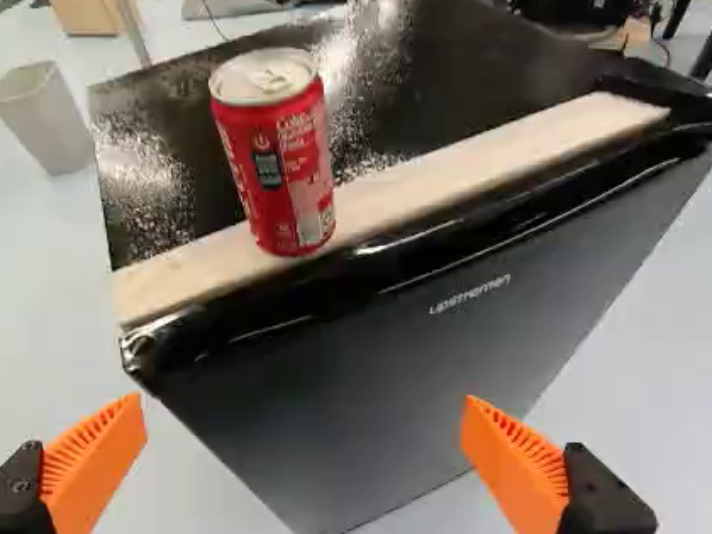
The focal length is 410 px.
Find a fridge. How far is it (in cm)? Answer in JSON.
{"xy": [409, 377], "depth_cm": 38.2}
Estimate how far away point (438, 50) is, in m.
0.42
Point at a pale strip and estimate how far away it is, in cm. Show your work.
Position in the image: (502, 170)
Edge pixels: (115, 302), (639, 103)
Size in pixels = √((639 - 115)² + (302 - 103)²) = 561 px
True size ≈ 42.6 cm
Distance from the camera = focal length × true size / size in pixels = 410 × 42.6 / 561 = 31.1 cm
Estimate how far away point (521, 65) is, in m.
0.38
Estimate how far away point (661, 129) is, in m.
0.30
